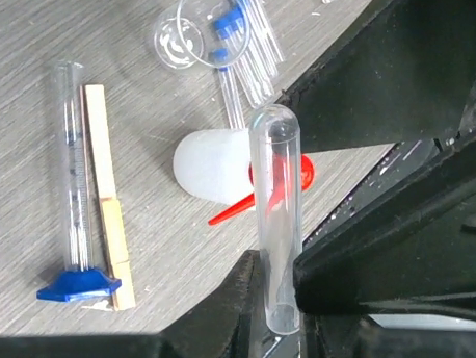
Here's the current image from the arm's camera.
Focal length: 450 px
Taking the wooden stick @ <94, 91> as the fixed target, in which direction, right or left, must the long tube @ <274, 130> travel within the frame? left
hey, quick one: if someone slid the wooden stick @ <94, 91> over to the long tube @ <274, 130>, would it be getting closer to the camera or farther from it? closer
